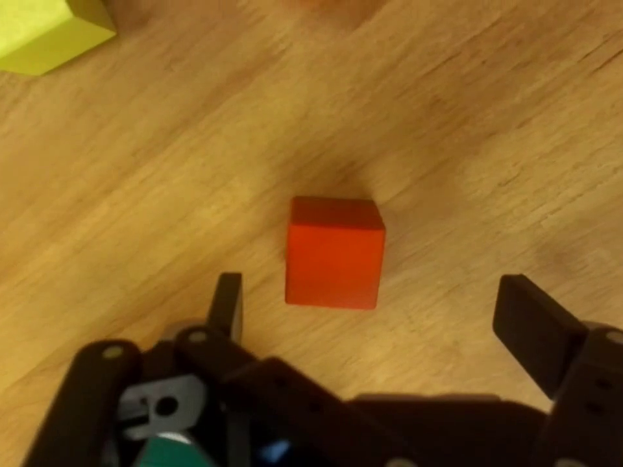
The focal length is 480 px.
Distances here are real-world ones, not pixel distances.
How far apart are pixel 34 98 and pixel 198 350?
4.90 inches

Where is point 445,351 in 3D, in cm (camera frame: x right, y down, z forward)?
(5.8, 5.2, 21.3)

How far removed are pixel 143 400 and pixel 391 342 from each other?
128mm

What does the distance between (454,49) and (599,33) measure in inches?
1.82

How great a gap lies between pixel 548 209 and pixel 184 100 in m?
0.14

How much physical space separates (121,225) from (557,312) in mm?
156

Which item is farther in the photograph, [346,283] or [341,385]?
[341,385]

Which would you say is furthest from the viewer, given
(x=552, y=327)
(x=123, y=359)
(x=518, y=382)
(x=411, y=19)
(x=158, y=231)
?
(x=518, y=382)

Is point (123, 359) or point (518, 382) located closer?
point (123, 359)

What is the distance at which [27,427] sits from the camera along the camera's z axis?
9.15 inches

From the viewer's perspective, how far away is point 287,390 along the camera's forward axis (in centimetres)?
8.9

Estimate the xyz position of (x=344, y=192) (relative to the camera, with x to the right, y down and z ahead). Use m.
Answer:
(0.013, -0.016, 0.184)

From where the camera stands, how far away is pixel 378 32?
0.16 meters

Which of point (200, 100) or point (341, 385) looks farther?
point (341, 385)

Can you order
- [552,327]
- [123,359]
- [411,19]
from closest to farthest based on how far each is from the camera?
[123,359] → [552,327] → [411,19]

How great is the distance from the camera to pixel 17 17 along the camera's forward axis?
133mm

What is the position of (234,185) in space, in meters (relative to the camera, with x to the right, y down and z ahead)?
(-0.030, -0.019, 0.183)

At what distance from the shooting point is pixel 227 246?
19.3cm

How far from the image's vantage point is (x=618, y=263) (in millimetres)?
196

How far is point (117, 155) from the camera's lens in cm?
17.8

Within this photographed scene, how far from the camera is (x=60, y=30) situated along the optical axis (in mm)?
138

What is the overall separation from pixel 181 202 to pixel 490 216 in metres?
0.12

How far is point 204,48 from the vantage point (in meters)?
0.16
